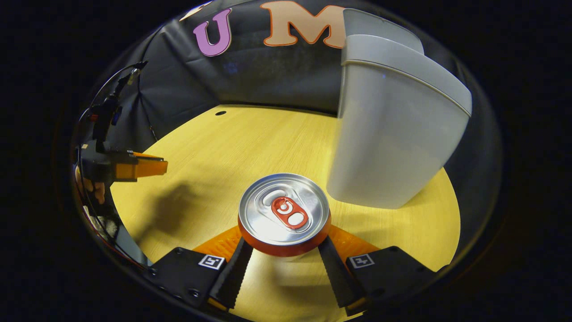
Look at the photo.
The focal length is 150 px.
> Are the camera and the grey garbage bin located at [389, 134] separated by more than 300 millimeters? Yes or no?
No
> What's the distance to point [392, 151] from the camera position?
143 millimeters
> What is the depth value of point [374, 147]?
152 millimeters
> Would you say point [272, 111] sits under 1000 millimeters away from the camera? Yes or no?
Yes
